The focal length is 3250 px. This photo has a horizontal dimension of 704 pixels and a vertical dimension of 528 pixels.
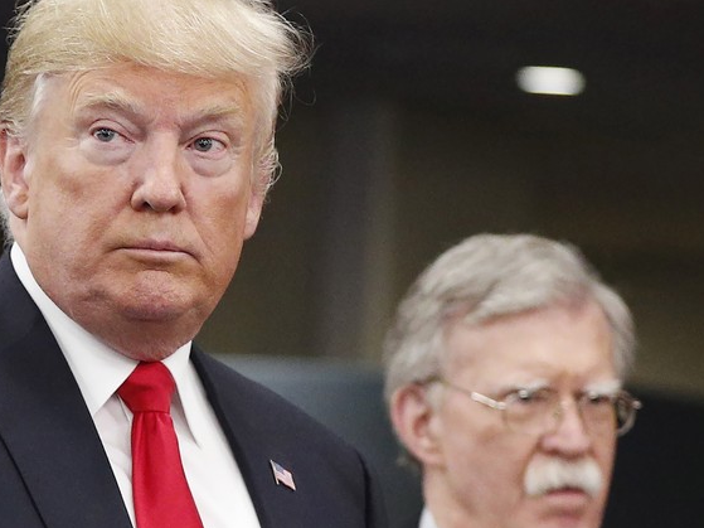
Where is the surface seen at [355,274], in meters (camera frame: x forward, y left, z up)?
(9.72, -0.01, -0.03)

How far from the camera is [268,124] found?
380cm

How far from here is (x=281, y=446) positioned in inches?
153

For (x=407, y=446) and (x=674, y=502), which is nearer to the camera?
(x=407, y=446)

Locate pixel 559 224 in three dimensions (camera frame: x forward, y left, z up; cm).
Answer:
(1039, -66, 12)

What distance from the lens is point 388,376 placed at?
20.4 feet

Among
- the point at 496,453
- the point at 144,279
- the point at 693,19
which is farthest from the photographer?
the point at 693,19

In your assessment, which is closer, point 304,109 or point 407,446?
point 407,446

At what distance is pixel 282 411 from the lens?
4040 millimetres

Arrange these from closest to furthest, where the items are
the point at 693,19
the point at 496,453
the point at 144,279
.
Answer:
the point at 144,279, the point at 496,453, the point at 693,19

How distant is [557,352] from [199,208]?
2318 millimetres

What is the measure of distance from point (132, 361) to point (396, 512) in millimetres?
5560

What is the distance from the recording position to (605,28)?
926 centimetres

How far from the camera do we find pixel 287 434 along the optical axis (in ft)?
13.0

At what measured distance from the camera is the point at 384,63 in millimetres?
9596

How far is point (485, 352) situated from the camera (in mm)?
5776

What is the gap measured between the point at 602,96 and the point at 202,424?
6299mm

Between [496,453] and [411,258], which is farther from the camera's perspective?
[411,258]

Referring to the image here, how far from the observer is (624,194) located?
1047 cm

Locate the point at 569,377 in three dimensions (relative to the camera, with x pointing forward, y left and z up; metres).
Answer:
(5.67, -0.38, -0.20)

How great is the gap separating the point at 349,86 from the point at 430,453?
4003 mm

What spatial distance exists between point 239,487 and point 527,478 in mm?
1950

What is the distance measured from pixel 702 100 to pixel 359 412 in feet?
5.49
